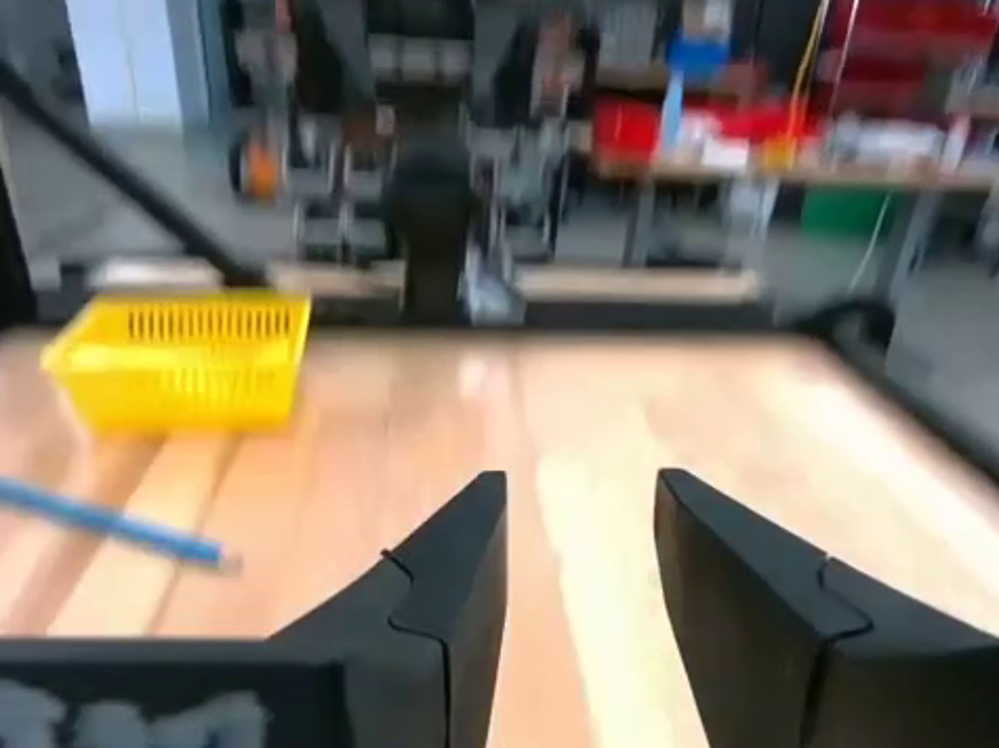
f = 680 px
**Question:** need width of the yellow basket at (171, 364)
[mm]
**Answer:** 151 mm.

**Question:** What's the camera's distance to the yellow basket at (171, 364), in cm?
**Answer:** 43 cm.

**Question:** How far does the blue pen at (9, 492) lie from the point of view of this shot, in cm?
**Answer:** 38 cm.

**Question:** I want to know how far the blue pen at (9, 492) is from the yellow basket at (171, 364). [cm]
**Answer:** 11 cm.

